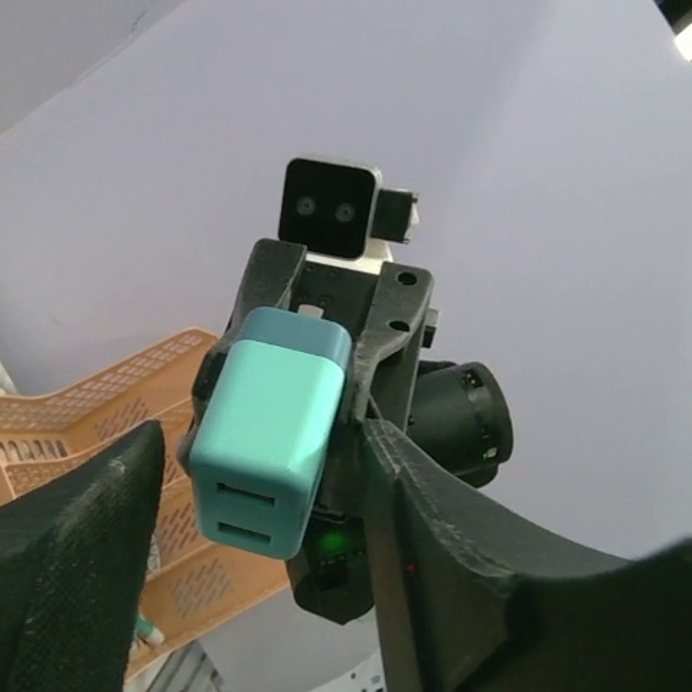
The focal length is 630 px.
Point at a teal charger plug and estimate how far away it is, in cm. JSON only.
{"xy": [274, 402], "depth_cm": 13.3}
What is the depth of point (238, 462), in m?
0.12
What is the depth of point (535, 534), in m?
0.08
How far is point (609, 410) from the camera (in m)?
0.78
